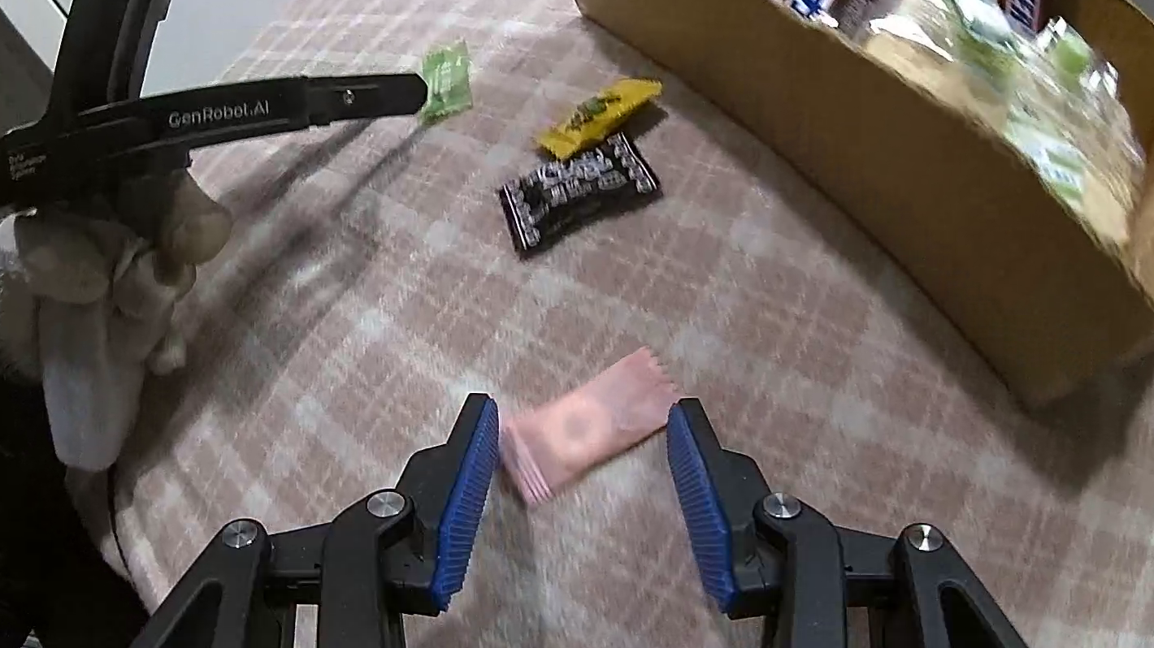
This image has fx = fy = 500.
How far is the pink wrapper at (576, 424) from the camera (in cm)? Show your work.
Physical span ≈ 5.1 cm
Opposite edges: (504, 469), (664, 371)
Span in the image = √((664 - 504)² + (469 - 371)²) = 188 px
Distance = focal length × physical span / span in the image = 500 × 5.1 / 188 = 13.6 cm
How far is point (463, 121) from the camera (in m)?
0.20
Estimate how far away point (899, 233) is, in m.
0.12
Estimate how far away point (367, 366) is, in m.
0.15
